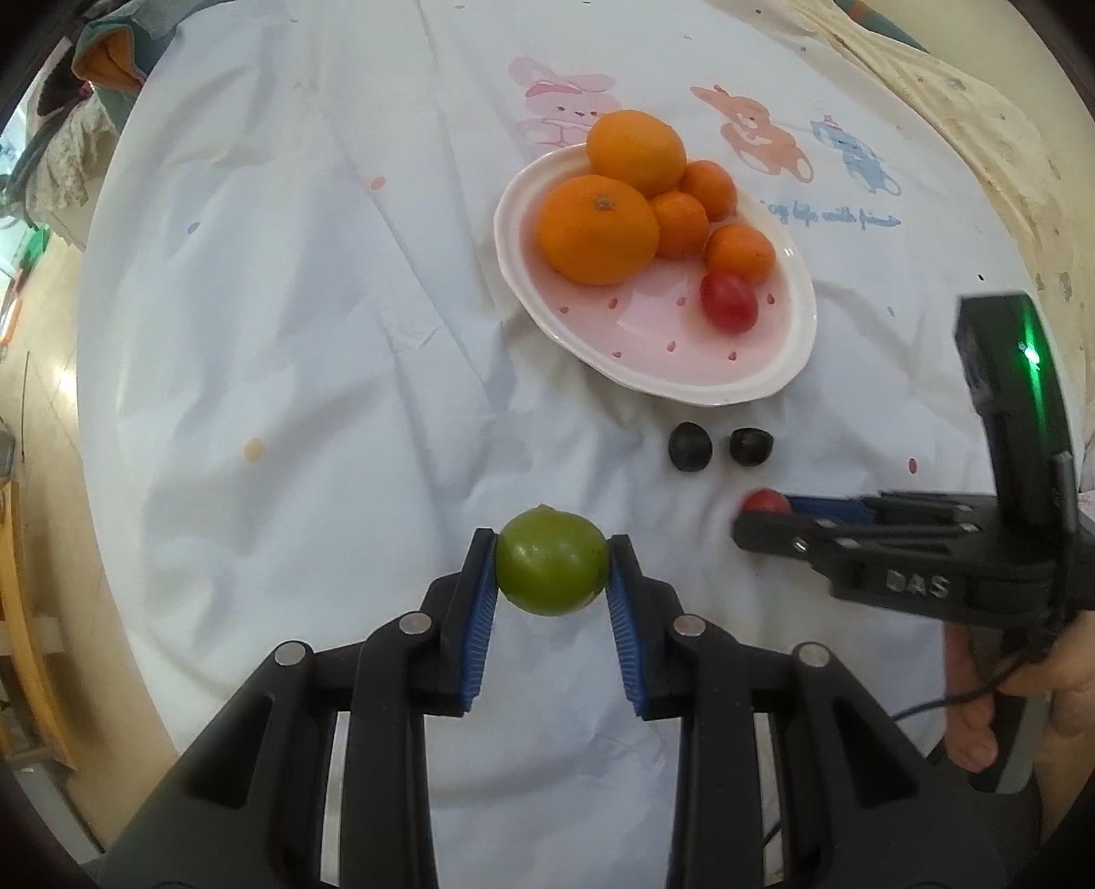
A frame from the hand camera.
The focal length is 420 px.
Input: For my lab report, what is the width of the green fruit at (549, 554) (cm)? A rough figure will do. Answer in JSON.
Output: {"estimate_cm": 3}
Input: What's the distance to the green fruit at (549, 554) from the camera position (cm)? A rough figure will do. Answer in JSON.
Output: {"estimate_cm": 11}
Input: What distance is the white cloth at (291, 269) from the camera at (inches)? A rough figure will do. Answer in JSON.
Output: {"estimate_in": 7}
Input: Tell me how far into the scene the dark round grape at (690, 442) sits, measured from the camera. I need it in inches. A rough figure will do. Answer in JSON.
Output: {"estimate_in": 8}
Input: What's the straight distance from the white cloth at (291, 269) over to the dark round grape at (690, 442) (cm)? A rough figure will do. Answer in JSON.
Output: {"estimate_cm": 22}
